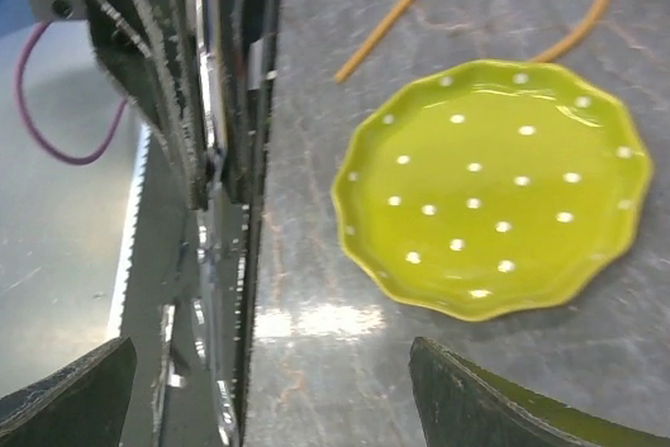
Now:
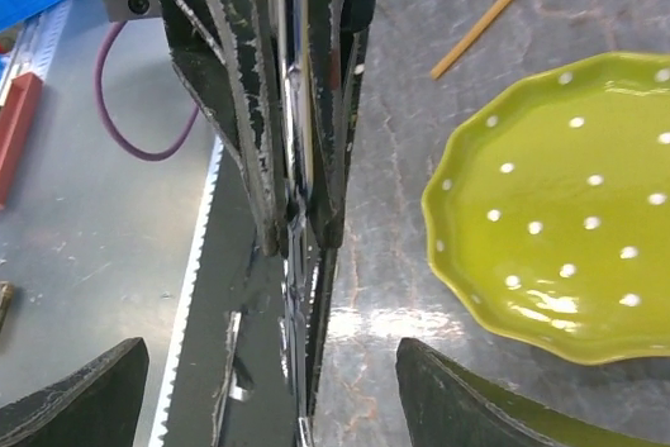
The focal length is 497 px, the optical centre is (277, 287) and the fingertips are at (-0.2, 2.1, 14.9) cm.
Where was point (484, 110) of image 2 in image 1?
[381, 110]
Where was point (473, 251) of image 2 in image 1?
[378, 233]
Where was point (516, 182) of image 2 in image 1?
[410, 172]
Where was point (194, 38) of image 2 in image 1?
[114, 40]
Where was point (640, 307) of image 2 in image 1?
[513, 270]
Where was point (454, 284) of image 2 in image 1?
[364, 263]
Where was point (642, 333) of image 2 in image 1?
[516, 292]
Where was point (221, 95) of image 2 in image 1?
[142, 87]
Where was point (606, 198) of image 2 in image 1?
[483, 182]
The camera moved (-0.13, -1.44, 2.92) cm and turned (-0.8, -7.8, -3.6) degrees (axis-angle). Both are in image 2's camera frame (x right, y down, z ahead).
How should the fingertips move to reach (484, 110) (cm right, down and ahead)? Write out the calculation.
In image 1: (381, 110)
Lens distortion: small, but the point shifts too little to triangulate reliably
Depth by eye ≈ 33.0 cm
Right of the camera ≈ 13.9 cm
Down from the camera ≈ -11.8 cm
From the fingertips = (right, down, depth) - fingertips = (13.9, -11.8, 33.0) - (-0.2, 2.1, 14.9) = (14.1, -13.9, 18.1) cm
Between the fingers? no
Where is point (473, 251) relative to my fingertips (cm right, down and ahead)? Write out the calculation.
In image 1: (378, 233)
Lens distortion: small
Without the rotation = (378, 233) rotated by (0.8, 7.8, 3.6) degrees = (455, 233)
Parallax in x = 455 - 473 = -18 px
Pixels from centre = 455 - 277 = 178 px
Depth = (focal length · move right - pixels from centre · move ahead) / parallax = (497 · (-0.13) - 178 · 2.92) / (-18) = (-64.61 - 519.76) / (-18) = -584.37 / (-18) = 32.5 cm
Right of the camera = (x - centre x) · depth / focal length = (473 - 277) · 32.5 / 497 = 12.8 cm
Down from the camera = (y - centre y) · depth / focal length = (251 - 287) · 32.5 / 497 = -2.4 cm
From the fingertips = (right, down, depth) - fingertips = (12.8, -2.4, 32.5) - (-0.2, 2.1, 14.9) = (13.0, -4.5, 17.6) cm
Between the fingers? no
